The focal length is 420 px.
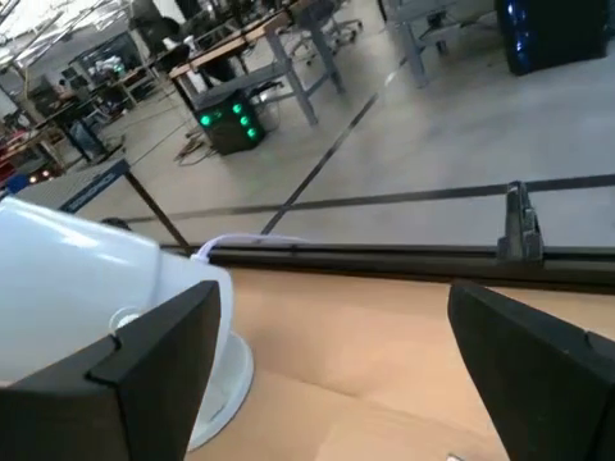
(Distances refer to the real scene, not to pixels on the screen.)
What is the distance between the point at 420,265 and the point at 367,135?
2431mm

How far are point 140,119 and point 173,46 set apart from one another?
134.8cm

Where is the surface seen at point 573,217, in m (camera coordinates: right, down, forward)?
(0.893, -0.045, 1.403)

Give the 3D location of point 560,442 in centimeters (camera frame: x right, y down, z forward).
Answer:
(4.2, 3.5, 7.0)

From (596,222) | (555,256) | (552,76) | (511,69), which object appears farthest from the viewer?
(511,69)

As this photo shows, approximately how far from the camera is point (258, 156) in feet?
10.39

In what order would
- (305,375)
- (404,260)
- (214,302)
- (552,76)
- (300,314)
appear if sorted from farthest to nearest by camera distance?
(552,76) > (300,314) > (404,260) > (305,375) > (214,302)

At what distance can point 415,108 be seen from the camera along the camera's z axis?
8.679 ft

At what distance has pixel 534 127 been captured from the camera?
1.91 m

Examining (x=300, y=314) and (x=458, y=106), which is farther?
(x=458, y=106)

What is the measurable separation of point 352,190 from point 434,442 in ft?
6.45

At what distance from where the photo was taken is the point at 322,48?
3.47 metres

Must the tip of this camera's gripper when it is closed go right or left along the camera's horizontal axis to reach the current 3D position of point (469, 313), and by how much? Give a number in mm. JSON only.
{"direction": "right", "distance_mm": 29}

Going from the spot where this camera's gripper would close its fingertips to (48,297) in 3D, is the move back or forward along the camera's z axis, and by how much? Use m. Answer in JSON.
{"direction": "forward", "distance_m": 0.105}

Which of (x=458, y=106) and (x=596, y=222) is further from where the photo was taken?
(x=458, y=106)

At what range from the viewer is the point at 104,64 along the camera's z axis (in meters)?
4.29

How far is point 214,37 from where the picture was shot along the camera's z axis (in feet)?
10.85

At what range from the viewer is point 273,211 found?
92.10 inches

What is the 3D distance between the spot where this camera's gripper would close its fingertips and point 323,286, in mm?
253

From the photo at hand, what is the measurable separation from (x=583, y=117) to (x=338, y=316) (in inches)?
77.99

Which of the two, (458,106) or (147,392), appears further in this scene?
(458,106)

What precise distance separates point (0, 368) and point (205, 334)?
7.57 inches

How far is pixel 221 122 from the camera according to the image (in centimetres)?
332.3

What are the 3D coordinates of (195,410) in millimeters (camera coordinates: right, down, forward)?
(-24, 39, 89)

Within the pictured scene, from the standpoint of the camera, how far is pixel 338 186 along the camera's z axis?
2.26m

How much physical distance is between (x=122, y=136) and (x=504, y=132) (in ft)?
12.81

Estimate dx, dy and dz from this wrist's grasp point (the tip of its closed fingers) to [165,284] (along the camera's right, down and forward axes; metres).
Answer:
(-0.097, 0.016, 0.148)
